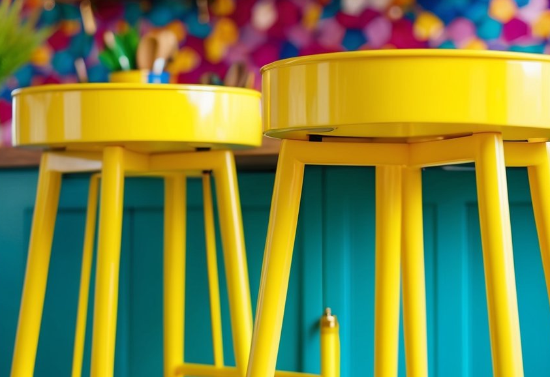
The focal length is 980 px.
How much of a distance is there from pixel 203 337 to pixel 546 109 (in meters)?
1.08

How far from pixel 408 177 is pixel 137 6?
5.63ft

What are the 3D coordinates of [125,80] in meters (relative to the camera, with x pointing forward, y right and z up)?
(2.37, -0.36, 0.26)

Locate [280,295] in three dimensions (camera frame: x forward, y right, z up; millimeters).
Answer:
(1367, 8, -150)

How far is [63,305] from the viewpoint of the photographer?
2.22 metres

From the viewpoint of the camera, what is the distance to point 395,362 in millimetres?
1557

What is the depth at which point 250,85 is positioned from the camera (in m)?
2.31

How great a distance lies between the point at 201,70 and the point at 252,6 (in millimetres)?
242

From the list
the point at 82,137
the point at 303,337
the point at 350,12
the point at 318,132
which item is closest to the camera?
the point at 318,132

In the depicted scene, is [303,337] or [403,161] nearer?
[403,161]

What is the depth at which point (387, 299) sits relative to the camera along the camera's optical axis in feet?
5.05

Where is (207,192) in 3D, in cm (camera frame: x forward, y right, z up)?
(194, -13, -1)

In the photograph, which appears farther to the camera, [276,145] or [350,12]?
[350,12]

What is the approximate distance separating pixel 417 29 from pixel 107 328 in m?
1.47

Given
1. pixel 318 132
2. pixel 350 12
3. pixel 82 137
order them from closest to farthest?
pixel 318 132, pixel 82 137, pixel 350 12

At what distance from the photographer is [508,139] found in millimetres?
1412

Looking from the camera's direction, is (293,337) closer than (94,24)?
Yes

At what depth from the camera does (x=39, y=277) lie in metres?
1.76

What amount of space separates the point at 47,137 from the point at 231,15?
1358mm

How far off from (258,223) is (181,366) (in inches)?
13.6

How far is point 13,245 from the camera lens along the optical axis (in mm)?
2260

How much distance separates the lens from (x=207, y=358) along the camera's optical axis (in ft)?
7.04

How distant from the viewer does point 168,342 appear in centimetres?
199
